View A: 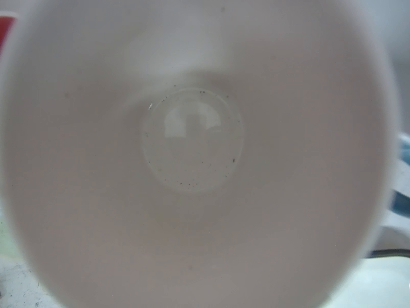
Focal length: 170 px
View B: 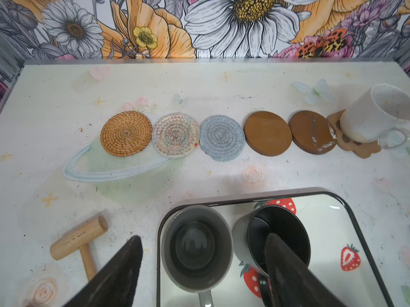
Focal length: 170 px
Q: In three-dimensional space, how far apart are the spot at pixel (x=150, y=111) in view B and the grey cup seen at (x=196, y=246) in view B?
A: 11.4 in
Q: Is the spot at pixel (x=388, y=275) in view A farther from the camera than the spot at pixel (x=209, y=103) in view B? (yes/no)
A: no
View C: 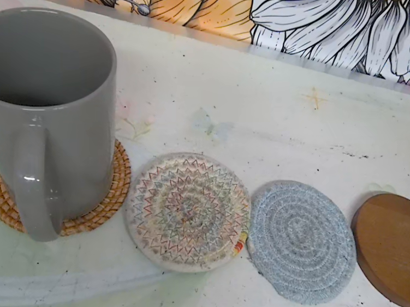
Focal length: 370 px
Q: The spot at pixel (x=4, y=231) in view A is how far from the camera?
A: 6.8 in
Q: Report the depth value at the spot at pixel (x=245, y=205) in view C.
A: 12.7 in
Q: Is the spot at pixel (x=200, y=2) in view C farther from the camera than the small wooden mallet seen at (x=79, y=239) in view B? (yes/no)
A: yes
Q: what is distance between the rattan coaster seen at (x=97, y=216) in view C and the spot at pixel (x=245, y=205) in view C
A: 4.8 in
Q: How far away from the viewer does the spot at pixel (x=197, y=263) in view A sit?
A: 2.9 in
